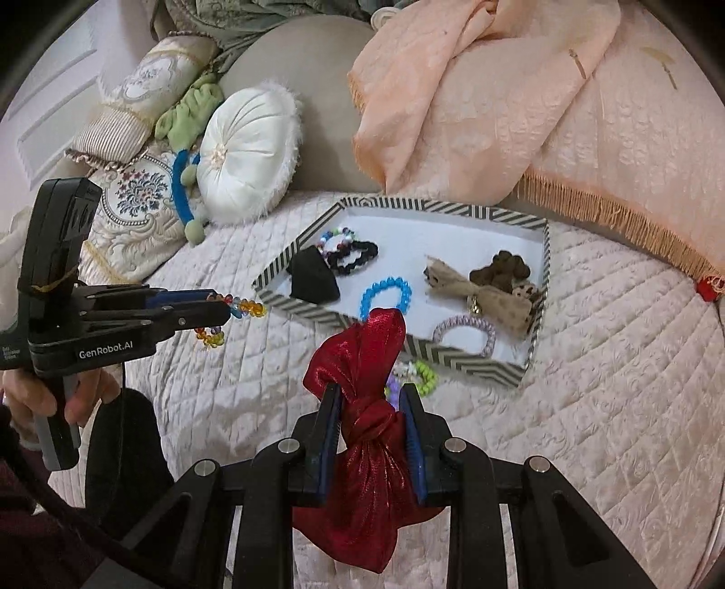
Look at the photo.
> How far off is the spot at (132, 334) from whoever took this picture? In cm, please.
10.6
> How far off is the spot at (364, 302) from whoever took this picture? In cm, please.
30.6
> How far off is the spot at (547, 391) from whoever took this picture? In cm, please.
19.6
